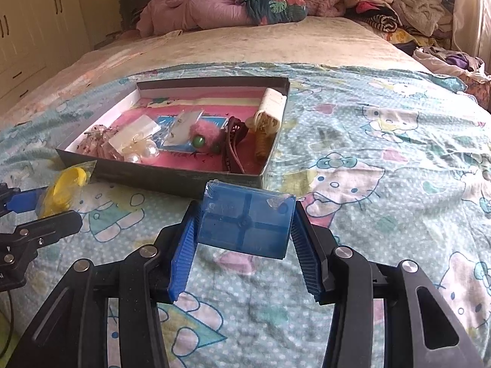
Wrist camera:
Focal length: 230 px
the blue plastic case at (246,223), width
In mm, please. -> 29 millimeters
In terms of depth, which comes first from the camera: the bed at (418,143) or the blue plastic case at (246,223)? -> the blue plastic case
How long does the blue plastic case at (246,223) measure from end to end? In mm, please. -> 40 millimeters
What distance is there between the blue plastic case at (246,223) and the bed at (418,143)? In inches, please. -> 10.9 inches
